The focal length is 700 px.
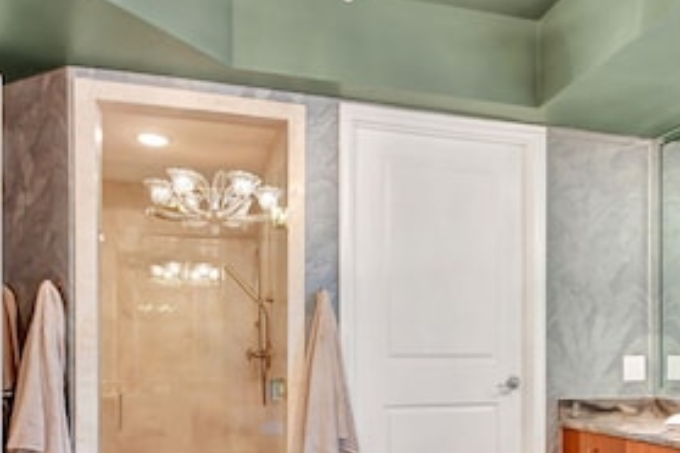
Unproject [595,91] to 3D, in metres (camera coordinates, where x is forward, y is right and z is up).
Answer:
(2.82, 1.06, 0.55)

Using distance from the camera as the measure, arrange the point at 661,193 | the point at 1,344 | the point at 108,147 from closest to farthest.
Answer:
the point at 1,344, the point at 661,193, the point at 108,147

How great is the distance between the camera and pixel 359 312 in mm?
3031

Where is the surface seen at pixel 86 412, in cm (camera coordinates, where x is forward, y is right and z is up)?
(276, -93, -72)

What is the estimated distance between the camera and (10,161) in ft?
10.1

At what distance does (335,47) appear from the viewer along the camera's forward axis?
295cm

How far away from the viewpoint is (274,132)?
3.50 meters

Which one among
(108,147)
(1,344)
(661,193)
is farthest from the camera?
(108,147)

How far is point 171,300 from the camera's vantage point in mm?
4637

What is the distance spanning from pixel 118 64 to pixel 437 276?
1519 millimetres

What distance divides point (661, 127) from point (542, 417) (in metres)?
1.50

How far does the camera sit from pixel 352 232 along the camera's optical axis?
10.0 feet

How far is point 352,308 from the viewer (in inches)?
119

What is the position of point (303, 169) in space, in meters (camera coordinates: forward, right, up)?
(3.03, -0.13, 0.22)

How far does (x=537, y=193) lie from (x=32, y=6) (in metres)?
2.08

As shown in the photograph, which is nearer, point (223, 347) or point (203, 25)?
point (203, 25)

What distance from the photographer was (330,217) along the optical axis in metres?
3.03

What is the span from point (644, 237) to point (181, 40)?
2.25m

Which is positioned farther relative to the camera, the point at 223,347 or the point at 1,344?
the point at 223,347

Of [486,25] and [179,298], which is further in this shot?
[179,298]

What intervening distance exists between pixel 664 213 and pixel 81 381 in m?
2.67

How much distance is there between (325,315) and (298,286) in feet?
0.60

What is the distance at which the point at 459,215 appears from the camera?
3.20 meters
